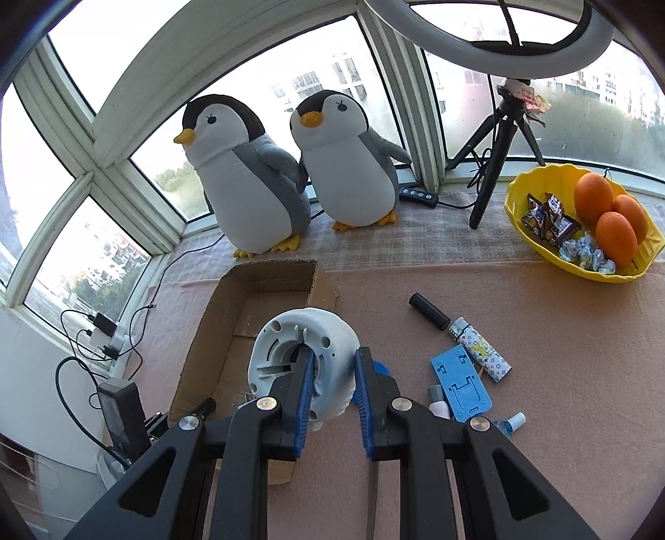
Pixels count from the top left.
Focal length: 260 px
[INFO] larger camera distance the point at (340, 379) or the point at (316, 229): the point at (316, 229)
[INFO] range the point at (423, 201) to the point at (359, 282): 0.173 meters
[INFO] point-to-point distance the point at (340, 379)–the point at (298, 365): 0.022 meters
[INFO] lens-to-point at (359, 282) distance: 0.342 meters
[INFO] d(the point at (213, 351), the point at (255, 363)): 0.260 meters
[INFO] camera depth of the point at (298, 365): 0.101 meters
